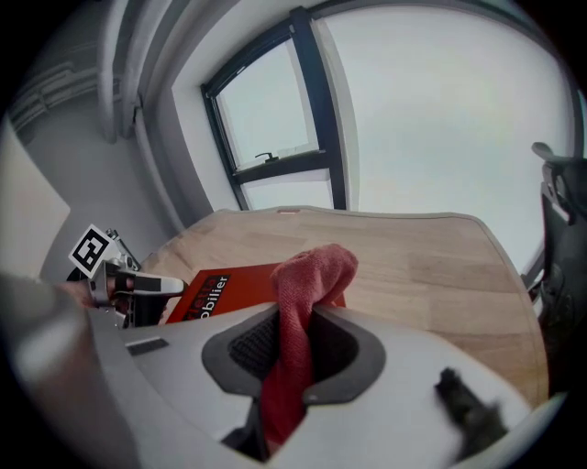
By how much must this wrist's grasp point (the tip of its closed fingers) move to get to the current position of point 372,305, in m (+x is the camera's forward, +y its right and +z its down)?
(0.067, 0.119, 0.054)

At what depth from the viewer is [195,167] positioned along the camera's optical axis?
861 mm

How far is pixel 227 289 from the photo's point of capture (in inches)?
7.18

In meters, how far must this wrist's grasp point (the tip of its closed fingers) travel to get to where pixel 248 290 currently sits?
0.092

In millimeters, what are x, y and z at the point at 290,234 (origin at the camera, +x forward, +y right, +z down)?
(397, -16, 7)

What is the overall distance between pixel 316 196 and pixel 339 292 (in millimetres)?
847

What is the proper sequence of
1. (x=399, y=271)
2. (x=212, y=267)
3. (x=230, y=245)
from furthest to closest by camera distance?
1. (x=230, y=245)
2. (x=212, y=267)
3. (x=399, y=271)

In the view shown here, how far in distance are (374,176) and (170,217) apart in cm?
186.1

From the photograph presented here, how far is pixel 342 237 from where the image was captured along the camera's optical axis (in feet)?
1.081

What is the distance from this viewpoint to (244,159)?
1.058 meters

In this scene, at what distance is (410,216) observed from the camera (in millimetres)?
327

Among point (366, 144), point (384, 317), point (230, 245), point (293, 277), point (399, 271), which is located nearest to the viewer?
point (293, 277)

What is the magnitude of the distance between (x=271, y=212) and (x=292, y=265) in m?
0.517

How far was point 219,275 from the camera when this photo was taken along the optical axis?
0.695ft

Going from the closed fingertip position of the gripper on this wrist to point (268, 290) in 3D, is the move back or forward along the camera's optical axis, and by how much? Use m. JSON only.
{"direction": "forward", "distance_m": 0.060}

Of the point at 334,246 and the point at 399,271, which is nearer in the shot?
the point at 334,246

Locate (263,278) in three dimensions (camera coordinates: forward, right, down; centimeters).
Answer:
(18.6, -4.5, 6.5)

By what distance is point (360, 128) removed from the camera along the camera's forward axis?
0.569 meters

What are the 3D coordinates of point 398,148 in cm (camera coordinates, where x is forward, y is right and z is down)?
(52.7, 50.3, -41.2)

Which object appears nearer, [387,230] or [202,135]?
[387,230]

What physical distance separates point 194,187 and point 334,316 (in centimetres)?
136.2

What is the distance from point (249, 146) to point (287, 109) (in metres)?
0.422

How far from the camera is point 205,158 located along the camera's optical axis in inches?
36.00

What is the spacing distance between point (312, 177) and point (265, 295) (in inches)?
31.69

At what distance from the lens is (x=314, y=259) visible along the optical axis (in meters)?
0.104

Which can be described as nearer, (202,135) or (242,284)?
(242,284)

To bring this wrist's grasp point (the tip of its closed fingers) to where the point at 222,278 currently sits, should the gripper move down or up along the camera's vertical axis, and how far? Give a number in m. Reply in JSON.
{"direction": "down", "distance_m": 0.022}
